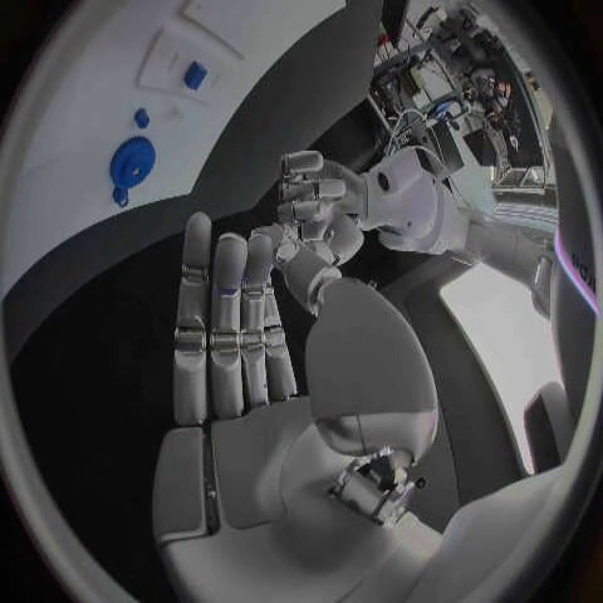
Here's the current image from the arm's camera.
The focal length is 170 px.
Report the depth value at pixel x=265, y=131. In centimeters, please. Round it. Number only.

29

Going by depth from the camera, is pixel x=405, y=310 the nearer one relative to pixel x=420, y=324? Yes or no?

No.

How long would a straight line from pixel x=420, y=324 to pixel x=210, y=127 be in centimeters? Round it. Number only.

260

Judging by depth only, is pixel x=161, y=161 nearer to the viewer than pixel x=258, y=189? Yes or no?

Yes.

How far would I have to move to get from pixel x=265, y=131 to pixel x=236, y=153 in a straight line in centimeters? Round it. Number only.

7

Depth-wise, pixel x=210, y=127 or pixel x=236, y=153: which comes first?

pixel x=210, y=127

